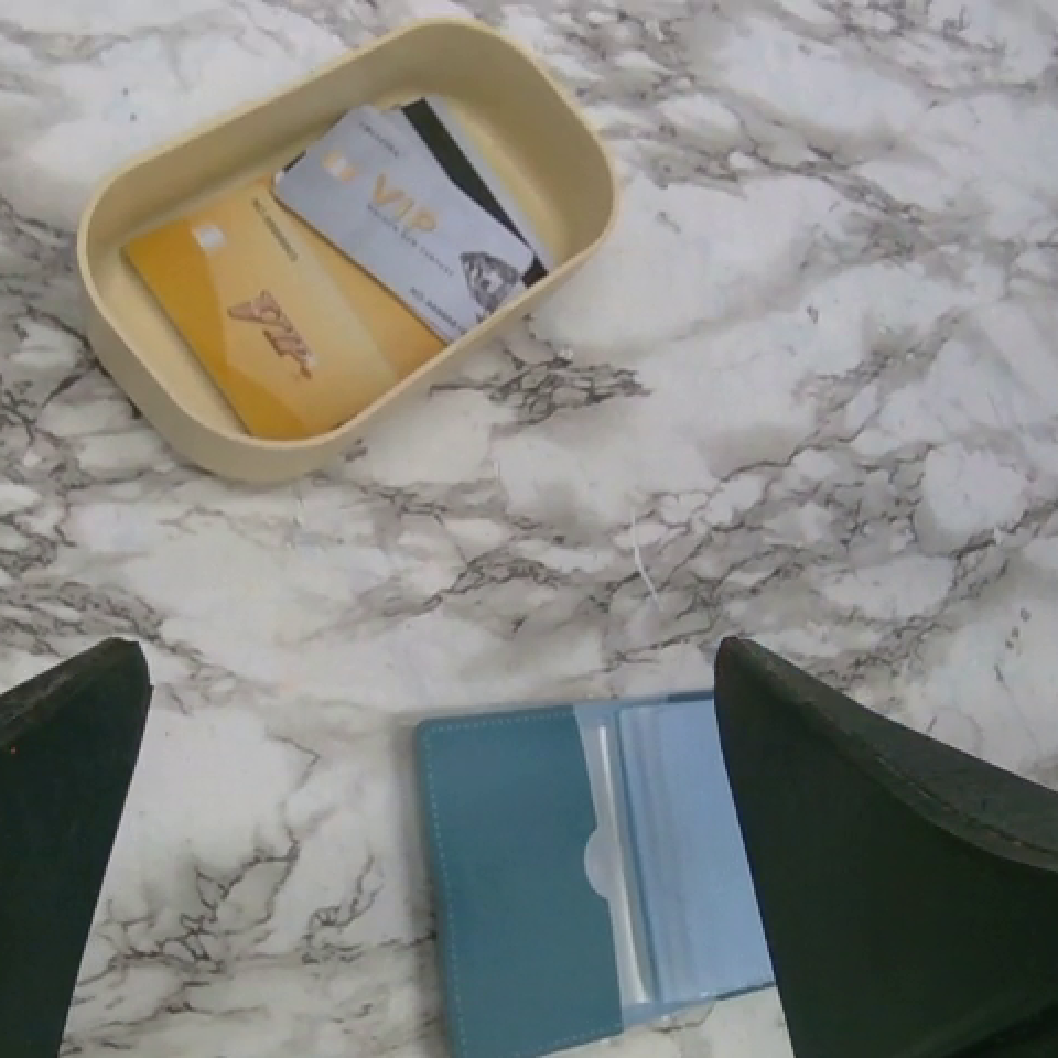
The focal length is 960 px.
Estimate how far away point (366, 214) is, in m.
0.34
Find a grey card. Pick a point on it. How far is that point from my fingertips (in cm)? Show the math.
Where the fingertips would meet: at (427, 661), depth: about 14.9 cm
Grey card: at (402, 210), depth: about 34.4 cm
Forward = object depth - fingertip depth = 34.4 - 14.9 = 19.5 cm
Right of the fingertips: about -1.9 cm
Down from the fingertips: about -13.8 cm
Distance = sqrt(forward^2 + right^2 + down^2) = sqrt(19.5^2 + (-1.9)^2 + (-13.8)^2) = 24.0 cm
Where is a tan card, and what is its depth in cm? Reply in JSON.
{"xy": [270, 331], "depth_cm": 31.6}
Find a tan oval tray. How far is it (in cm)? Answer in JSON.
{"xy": [281, 459], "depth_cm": 28.2}
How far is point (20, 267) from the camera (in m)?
0.30
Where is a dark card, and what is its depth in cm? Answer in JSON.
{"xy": [459, 177], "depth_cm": 35.9}
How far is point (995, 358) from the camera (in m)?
0.47
